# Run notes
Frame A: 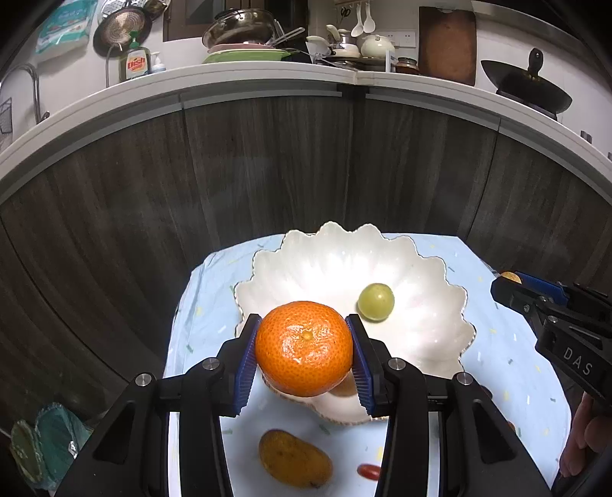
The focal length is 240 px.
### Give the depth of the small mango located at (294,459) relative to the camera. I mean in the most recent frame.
148 millimetres.

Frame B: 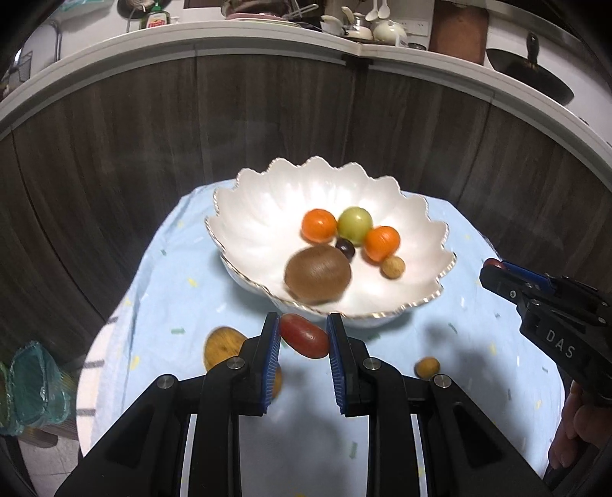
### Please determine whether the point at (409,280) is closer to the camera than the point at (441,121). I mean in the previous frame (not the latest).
Yes.

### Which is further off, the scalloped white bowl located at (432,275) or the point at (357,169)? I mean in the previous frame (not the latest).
The point at (357,169).

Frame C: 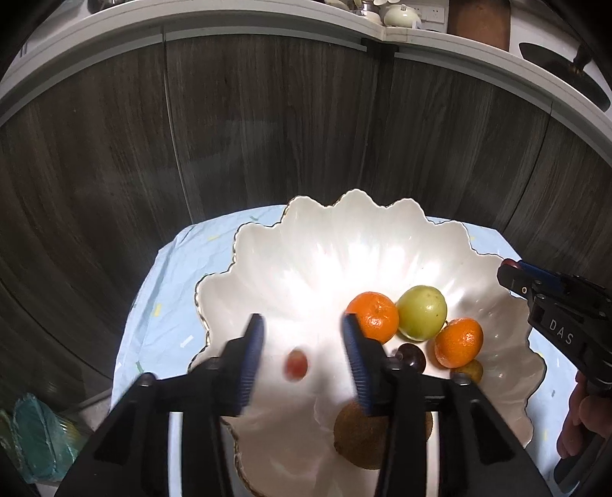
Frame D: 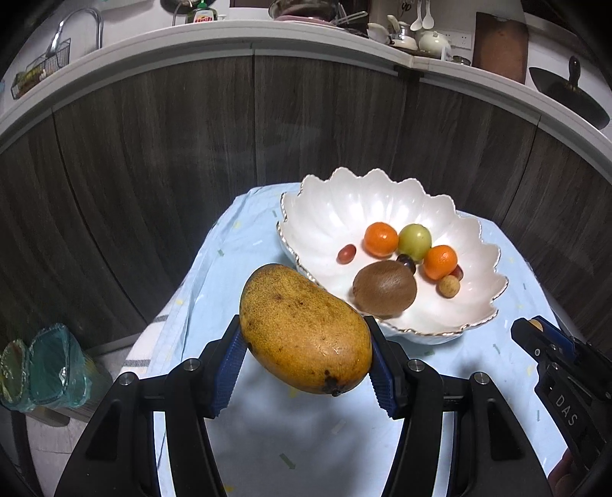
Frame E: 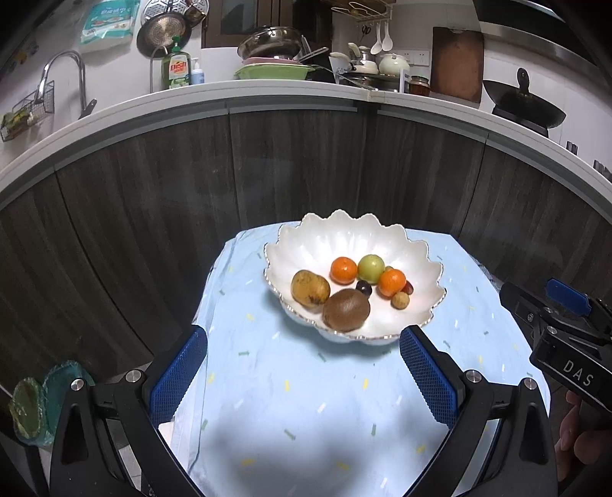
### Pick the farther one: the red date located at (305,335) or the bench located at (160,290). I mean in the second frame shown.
The bench.

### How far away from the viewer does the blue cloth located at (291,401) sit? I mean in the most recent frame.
237 millimetres.

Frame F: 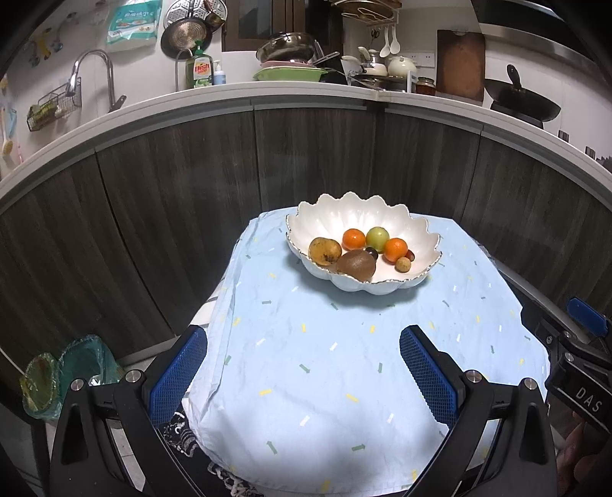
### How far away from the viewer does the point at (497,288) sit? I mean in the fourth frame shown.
189 millimetres.

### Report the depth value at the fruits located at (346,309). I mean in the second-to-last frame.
290 millimetres.

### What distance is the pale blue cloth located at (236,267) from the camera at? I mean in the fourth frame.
267 millimetres.

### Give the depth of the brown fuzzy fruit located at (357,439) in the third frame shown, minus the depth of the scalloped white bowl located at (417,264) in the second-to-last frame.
-279 millimetres.

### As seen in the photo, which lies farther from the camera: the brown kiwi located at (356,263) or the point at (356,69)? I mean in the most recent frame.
The point at (356,69).

